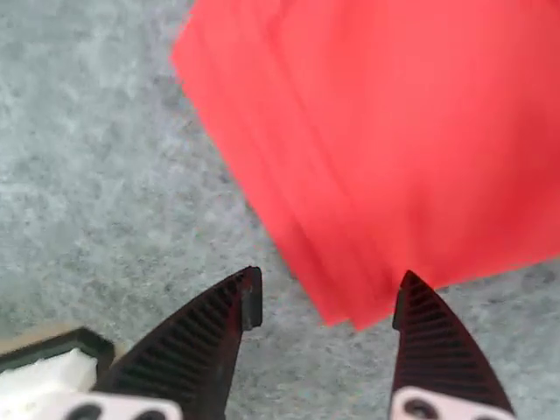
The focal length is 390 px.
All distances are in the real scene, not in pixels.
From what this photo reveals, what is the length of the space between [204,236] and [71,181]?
0.045 meters

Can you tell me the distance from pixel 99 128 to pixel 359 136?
0.254 ft

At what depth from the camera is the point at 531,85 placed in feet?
0.366

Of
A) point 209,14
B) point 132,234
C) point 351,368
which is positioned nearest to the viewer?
point 209,14

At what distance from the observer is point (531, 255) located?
0.134 metres

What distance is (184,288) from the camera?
0.142 metres

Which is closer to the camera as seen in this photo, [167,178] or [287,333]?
[167,178]

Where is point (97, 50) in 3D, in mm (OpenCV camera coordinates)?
(-52, -44, 109)

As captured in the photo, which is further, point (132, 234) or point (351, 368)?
point (351, 368)

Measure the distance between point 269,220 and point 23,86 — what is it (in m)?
0.082

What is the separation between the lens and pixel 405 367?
8.5 cm

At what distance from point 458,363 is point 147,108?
104 mm

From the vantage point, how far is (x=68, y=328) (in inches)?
5.90

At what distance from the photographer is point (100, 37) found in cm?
10.7

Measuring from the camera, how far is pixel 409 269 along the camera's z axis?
0.126 m

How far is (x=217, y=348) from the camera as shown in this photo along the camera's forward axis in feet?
0.307

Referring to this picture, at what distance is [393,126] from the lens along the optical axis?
0.383ft

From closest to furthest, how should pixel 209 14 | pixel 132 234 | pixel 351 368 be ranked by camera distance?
pixel 209 14, pixel 132 234, pixel 351 368

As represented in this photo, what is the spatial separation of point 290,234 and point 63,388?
9.8 centimetres

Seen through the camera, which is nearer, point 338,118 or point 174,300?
point 338,118

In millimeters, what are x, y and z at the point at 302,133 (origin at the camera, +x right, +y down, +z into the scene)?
(4, -23, 118)

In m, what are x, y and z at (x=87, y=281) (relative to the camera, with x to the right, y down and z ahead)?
(-0.071, 0.025, 0.140)

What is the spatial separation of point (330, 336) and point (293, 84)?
0.093 m
